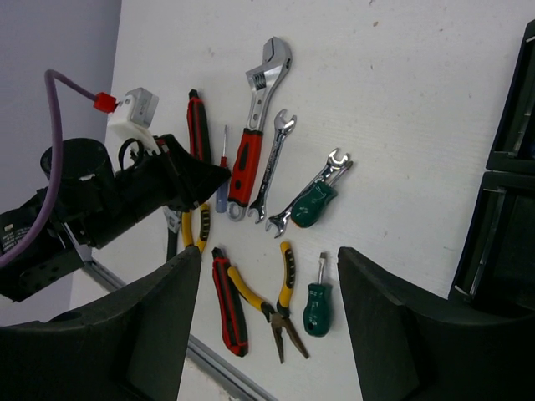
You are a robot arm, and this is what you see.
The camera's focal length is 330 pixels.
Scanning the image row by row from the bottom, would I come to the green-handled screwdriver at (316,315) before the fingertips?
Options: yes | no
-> yes
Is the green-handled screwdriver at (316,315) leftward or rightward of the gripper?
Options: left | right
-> right
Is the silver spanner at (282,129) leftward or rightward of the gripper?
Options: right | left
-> right
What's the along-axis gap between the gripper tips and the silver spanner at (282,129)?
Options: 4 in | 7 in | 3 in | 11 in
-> 11 in
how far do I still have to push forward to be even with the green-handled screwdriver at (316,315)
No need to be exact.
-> 3 in
